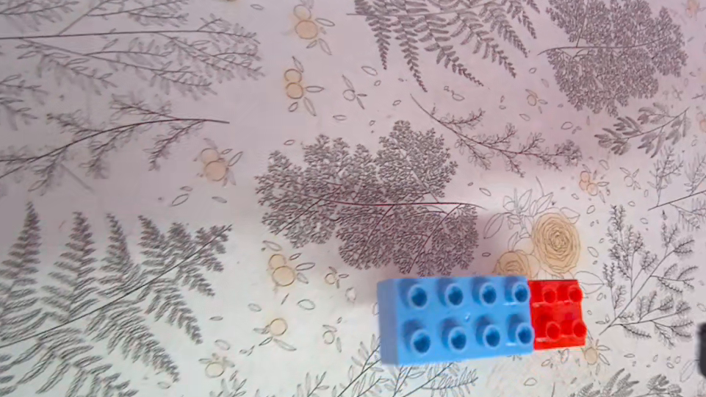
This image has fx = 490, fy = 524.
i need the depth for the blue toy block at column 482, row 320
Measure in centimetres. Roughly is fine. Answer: 20 centimetres, roughly.
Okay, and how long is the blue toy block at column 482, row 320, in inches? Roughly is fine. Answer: Maybe 3 inches.
